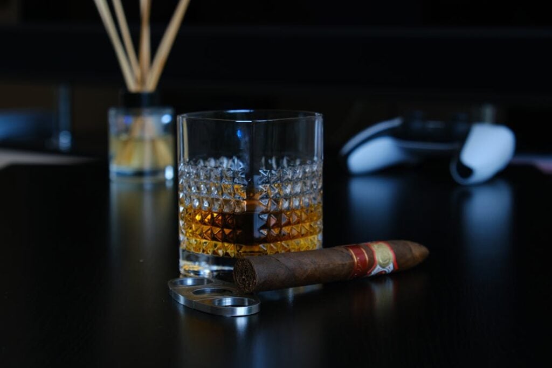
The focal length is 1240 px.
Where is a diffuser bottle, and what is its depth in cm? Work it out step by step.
Pixel: (140, 139)
Edges: (138, 92), (143, 180)
Size in the image = sqrt((143 - 138)**2 + (180 - 92)**2) = 88 px
True size ~ 8.0 cm
Distance from the camera = focal length * true size / size in the image = 1240 * 8.0 / 88 = 112.7 cm
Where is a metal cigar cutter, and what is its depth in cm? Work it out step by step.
Pixel: (213, 296)
Edges: (168, 285), (260, 308)
Size in the image = sqrt((260 - 168)**2 + (308 - 285)**2) = 95 px
True size ~ 5.1 cm
Distance from the camera = focal length * true size / size in the image = 1240 * 5.1 / 95 = 66.6 cm
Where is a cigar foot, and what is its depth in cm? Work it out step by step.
Pixel: (245, 275)
Edges: (240, 258), (249, 292)
Size in the image = sqrt((249 - 240)**2 + (292 - 258)**2) = 35 px
True size ~ 1.9 cm
Distance from the camera = focal length * true size / size in the image = 1240 * 1.9 / 35 = 67.3 cm
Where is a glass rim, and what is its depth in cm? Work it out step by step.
Pixel: (249, 111)
Edges: (177, 115), (322, 114)
Size in the image = sqrt((322 - 177)**2 + (115 - 114)**2) = 145 px
True size ~ 8.7 cm
Distance from the camera = focal length * true size / size in the image = 1240 * 8.7 / 145 = 74.4 cm
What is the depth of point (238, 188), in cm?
71.8
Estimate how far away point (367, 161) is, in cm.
121.6
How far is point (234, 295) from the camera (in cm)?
66.9
